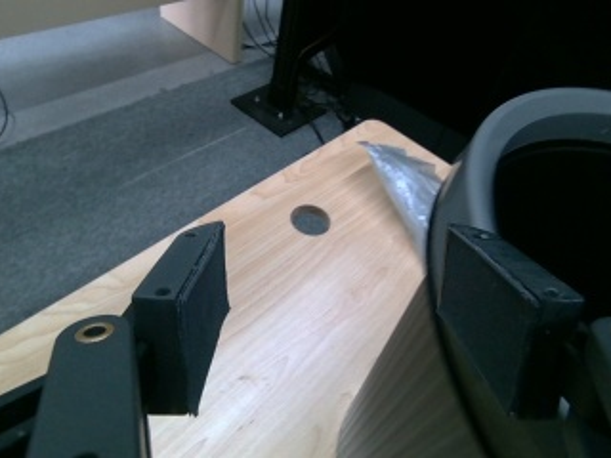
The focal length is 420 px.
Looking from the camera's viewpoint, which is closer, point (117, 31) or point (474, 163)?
point (474, 163)

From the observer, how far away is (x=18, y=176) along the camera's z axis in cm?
131.6

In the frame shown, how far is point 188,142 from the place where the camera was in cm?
155.0

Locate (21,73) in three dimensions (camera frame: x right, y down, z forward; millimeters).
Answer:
(-1167, -641, 1669)

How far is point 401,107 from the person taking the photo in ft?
5.12

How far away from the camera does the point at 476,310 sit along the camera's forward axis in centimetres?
8.7

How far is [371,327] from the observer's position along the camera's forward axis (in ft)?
1.40

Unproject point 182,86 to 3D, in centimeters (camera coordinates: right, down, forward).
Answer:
(-53.4, -61.7, 178.4)

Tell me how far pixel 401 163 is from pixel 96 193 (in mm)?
1121

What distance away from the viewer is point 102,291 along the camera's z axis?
40.2 centimetres

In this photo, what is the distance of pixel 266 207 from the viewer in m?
0.51

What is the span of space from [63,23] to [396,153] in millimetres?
1344

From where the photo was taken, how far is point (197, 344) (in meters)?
0.08

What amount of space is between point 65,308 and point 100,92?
155.7cm

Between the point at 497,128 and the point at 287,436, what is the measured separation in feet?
0.95

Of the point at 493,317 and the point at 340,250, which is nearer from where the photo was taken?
the point at 493,317

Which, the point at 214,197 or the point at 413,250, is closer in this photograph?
the point at 413,250

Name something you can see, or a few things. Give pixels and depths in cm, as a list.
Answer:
- bag (403,182): 51.4 cm
